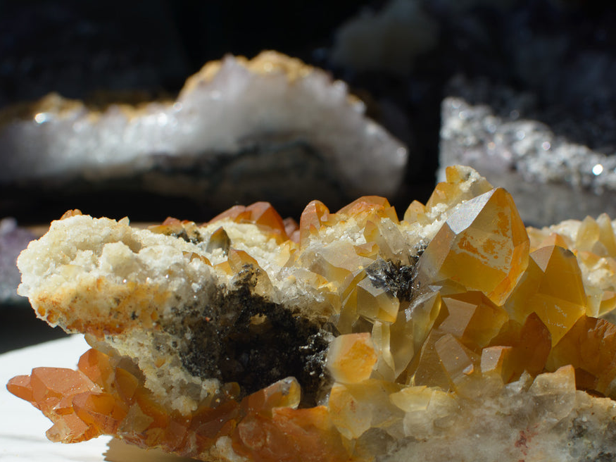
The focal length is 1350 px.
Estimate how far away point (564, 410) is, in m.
0.23
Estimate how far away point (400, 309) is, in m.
0.23
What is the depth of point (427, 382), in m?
0.23
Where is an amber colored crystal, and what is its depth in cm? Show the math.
Location: (479, 246)
Endpoints: (426, 283), (518, 215)
Apparent size = √((518 − 426)² + (283 − 215)²) = 114 px
Physical size ≈ 1.9 cm
Distance from the camera = focal length × physical size / apparent size = 1350 × 1.9 / 114 = 22.5 cm
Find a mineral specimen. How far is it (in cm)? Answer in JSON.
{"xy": [369, 345], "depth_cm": 21.9}
